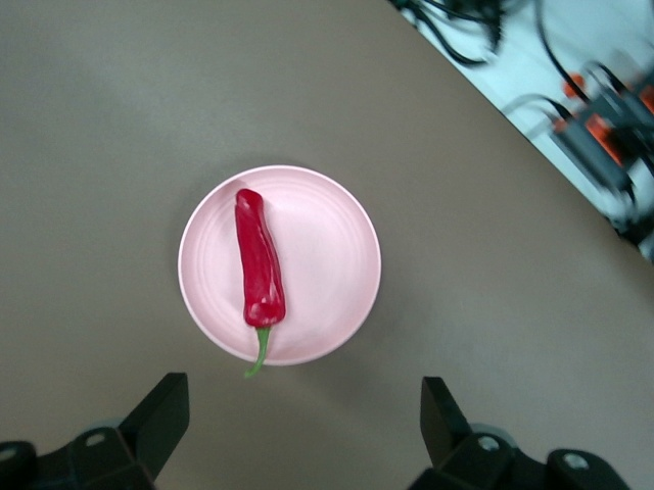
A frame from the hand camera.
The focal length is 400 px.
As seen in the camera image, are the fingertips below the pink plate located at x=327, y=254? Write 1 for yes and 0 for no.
1
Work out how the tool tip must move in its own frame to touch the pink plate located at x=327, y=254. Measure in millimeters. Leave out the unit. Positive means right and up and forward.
(7, 34, 255)
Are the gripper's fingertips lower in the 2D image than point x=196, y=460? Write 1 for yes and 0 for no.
0
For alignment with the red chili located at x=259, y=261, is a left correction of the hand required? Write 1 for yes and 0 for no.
1
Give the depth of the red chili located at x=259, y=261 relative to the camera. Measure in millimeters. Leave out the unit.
372
